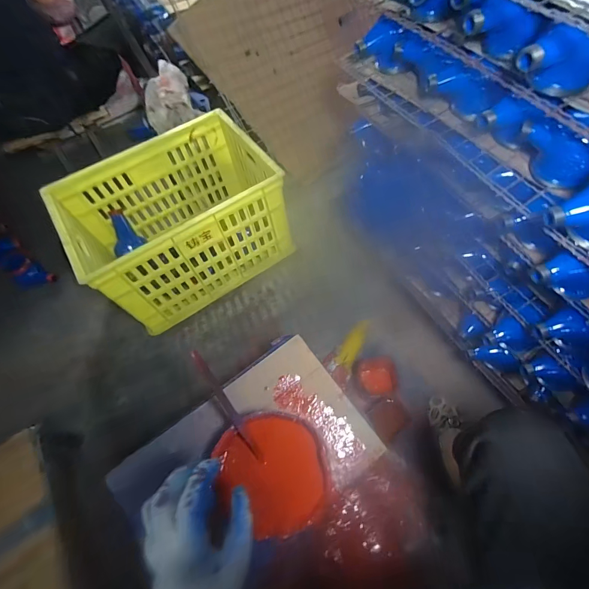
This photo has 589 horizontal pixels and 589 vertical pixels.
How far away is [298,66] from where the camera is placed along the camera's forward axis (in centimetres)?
111.8

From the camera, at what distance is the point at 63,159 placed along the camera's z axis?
124.4 cm

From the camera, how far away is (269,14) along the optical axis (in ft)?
3.365

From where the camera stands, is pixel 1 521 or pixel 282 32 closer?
pixel 1 521

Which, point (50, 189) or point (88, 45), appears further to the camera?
point (88, 45)

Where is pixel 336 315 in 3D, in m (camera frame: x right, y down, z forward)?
(0.126, 0.062, 0.986)

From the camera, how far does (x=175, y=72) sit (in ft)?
3.199

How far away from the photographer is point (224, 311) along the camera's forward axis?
0.999 m

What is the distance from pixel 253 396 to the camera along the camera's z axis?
593 millimetres

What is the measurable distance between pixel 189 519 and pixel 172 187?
934mm

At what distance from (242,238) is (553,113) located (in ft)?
2.280

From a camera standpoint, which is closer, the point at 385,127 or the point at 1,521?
the point at 385,127

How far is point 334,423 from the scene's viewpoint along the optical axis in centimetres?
57.7

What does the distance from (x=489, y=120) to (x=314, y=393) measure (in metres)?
0.498

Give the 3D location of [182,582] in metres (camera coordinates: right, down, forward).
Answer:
(-0.095, 0.249, 0.300)

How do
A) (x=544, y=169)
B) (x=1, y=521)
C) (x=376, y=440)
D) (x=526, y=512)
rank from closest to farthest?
(x=526, y=512) < (x=544, y=169) < (x=376, y=440) < (x=1, y=521)

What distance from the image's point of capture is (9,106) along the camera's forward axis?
101.5 centimetres

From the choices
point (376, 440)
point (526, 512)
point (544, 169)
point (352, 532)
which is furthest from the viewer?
point (352, 532)

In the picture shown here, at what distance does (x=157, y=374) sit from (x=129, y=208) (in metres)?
0.477

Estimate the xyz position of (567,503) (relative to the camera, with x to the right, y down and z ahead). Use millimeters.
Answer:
(289, 221, 335)

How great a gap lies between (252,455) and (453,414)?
0.473m

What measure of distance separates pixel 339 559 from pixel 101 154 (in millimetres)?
1473

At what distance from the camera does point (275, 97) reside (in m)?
1.113
